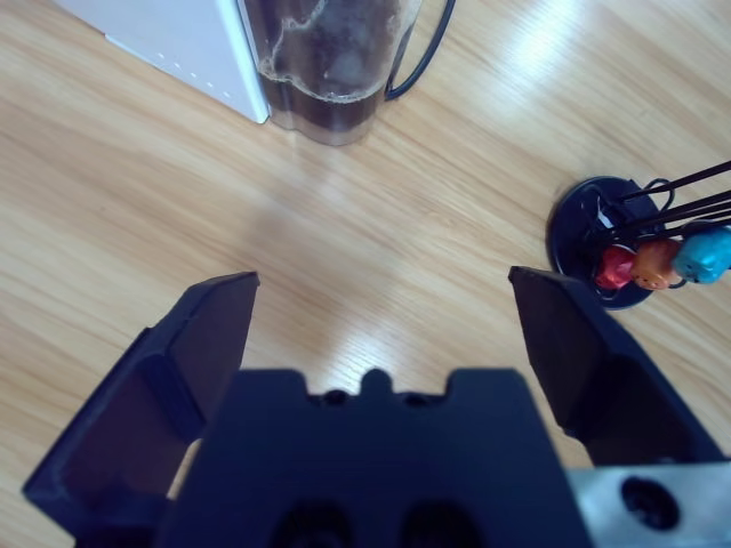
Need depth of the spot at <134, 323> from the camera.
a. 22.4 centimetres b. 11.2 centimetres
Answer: a. 22.4 centimetres
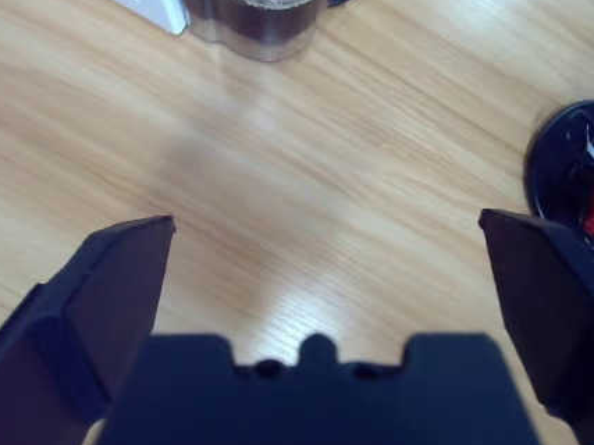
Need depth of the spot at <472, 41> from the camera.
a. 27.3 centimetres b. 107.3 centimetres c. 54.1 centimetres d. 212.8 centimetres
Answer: a. 27.3 centimetres
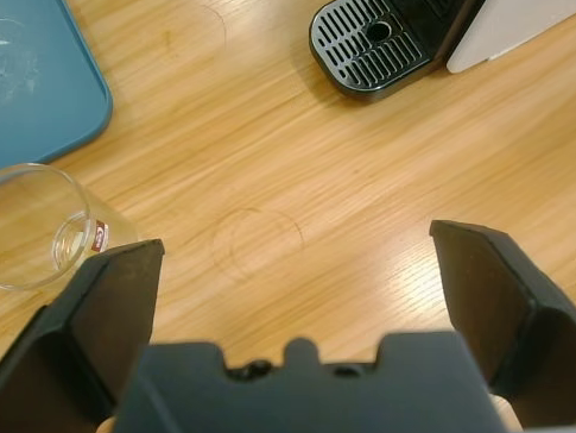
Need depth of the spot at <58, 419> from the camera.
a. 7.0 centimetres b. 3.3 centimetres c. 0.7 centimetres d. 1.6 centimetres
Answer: a. 7.0 centimetres
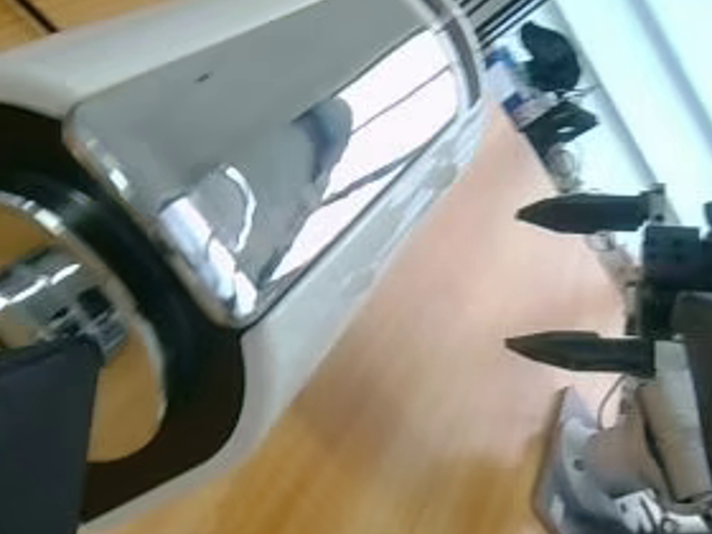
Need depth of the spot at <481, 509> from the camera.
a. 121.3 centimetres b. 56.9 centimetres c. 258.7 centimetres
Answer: b. 56.9 centimetres
